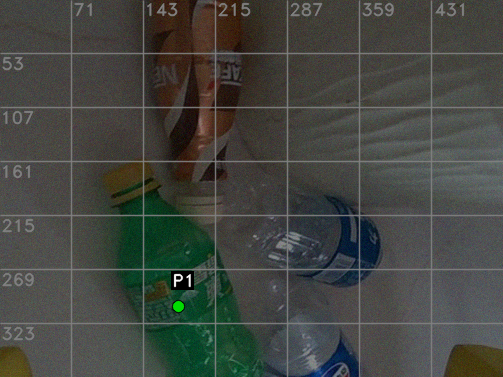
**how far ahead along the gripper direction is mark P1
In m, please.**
0.132 metres

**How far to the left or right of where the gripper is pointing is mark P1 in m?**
0.031 metres left

